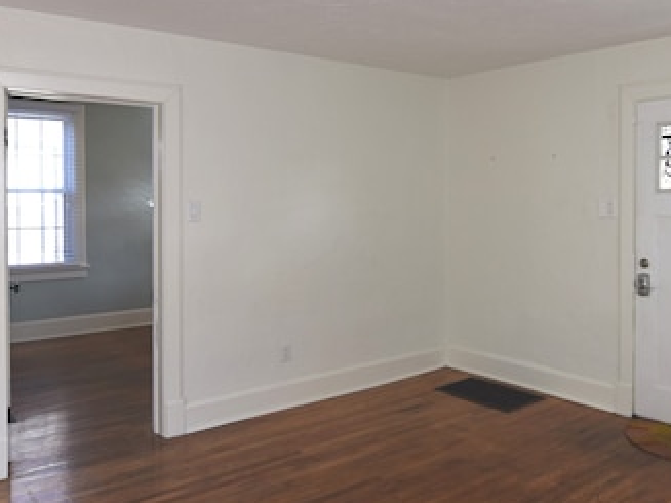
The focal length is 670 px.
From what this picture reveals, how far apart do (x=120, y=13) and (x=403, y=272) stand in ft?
9.17

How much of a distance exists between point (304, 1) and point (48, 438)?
3.04m

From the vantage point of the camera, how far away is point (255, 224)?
14.8 ft

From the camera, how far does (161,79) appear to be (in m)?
4.06

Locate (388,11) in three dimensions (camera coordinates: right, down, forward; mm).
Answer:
(285, -1257, 3399)

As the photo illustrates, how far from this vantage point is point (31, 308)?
7152 mm

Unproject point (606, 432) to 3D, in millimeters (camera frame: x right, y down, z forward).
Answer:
(1665, 1101, 3989)

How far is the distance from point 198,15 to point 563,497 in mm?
3092

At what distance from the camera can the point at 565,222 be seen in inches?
180

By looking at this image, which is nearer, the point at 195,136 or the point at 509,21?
the point at 509,21

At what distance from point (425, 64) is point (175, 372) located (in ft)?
8.99

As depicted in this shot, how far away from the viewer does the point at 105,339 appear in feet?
23.6

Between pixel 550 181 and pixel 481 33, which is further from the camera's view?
pixel 550 181

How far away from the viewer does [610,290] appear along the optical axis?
431 cm

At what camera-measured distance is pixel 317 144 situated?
15.6ft

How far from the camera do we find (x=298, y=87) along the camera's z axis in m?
4.62

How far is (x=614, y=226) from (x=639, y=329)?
2.24 feet

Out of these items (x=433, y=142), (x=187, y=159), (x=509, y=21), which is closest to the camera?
(x=509, y=21)

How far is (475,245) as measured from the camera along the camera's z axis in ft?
17.5

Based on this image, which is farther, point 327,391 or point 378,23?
point 327,391

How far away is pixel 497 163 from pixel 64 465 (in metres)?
3.50

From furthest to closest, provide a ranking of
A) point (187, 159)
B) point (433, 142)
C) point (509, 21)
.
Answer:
point (433, 142)
point (187, 159)
point (509, 21)

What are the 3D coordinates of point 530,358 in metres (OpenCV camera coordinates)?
(1.47, 0.79, 4.92)
